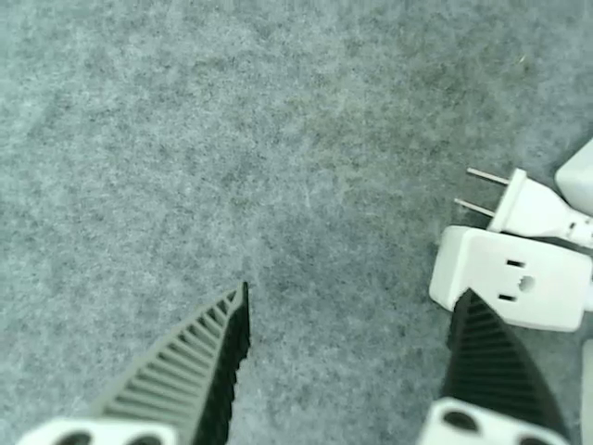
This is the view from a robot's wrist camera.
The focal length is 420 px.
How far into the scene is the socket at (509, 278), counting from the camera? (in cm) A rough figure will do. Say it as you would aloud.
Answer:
fourteen centimetres
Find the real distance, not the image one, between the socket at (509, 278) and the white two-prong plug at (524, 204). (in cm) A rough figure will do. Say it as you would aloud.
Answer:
three centimetres
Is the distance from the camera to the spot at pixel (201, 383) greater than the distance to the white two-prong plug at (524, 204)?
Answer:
no
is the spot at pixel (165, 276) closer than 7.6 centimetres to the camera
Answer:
no
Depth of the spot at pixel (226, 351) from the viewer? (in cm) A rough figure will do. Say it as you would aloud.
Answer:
ten centimetres
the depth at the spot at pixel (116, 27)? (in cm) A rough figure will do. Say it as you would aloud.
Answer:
sixteen centimetres
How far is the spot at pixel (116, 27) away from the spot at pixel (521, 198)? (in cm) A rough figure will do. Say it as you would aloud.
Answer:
sixteen centimetres
